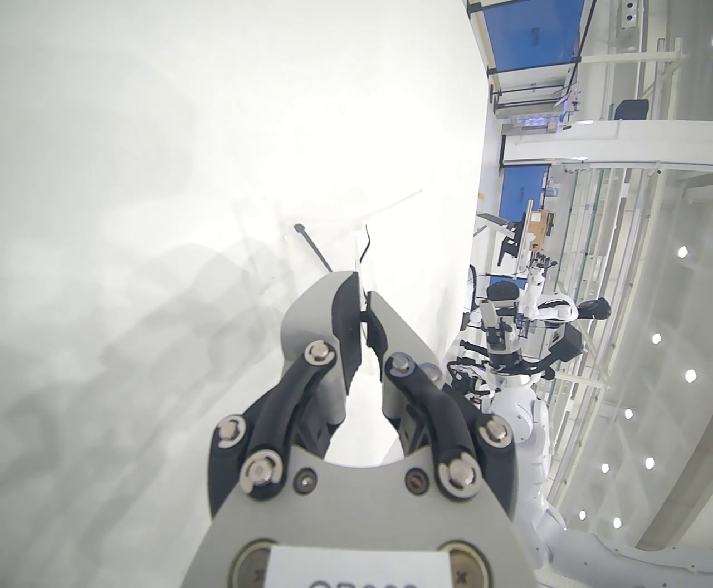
Distance of point (392, 386) from the lens?
That's 8.4 centimeters.
How far does point (94, 163) lie from the point of view of this shot?
Depth: 7.1 centimeters.
How far off is point (640, 209) from whoever took this picture?
About 410.6 centimeters.
Which has the lower depth value, point (598, 92) or point (182, 565)?
Point (182, 565) sits closer.
